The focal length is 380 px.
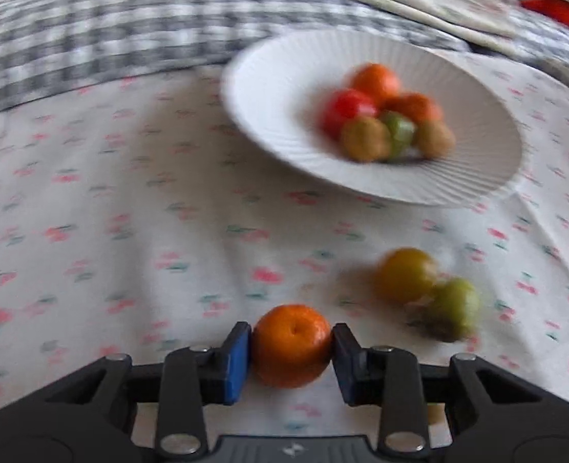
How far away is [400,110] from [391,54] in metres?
0.086

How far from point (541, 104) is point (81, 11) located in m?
0.477

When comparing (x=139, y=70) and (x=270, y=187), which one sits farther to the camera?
(x=139, y=70)

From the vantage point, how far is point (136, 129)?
0.259m

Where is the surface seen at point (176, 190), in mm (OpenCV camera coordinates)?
(-65, -25, 224)

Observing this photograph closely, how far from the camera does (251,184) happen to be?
230 millimetres

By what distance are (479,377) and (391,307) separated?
10.6 centimetres

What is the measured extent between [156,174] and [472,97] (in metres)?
0.251

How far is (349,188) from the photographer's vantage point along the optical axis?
0.590 ft

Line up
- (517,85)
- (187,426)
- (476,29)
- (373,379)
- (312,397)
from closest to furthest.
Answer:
(187,426) → (373,379) → (312,397) → (517,85) → (476,29)

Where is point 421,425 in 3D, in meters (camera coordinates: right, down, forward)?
(0.026, 0.037, 0.064)

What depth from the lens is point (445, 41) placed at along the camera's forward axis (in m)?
0.351

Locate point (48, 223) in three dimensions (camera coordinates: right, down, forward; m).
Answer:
(-0.147, -0.006, 0.205)

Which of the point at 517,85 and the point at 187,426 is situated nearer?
the point at 187,426

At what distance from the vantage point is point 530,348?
17.1 cm

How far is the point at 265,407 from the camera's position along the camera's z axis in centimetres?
15.1

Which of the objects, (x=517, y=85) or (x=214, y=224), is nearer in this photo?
(x=214, y=224)

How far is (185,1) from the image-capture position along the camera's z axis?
310mm

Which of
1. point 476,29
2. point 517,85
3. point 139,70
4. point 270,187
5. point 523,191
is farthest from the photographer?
point 476,29

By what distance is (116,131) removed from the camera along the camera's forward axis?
257 mm

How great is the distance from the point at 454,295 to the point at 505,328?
0.046m

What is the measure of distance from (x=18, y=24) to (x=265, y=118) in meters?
0.290

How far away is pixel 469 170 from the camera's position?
0.224m
